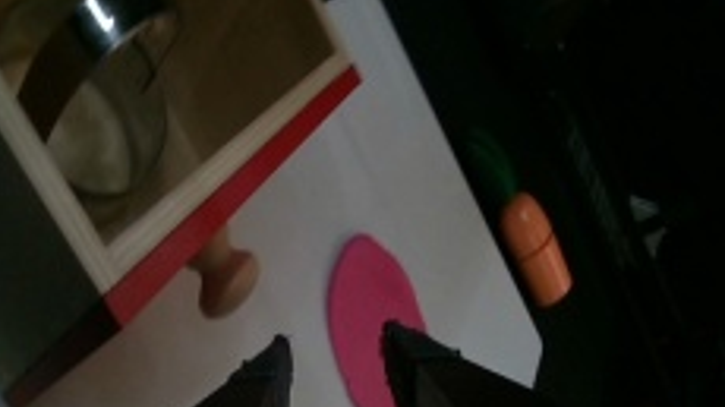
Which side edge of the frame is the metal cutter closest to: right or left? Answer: left
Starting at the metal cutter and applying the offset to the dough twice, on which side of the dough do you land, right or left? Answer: right
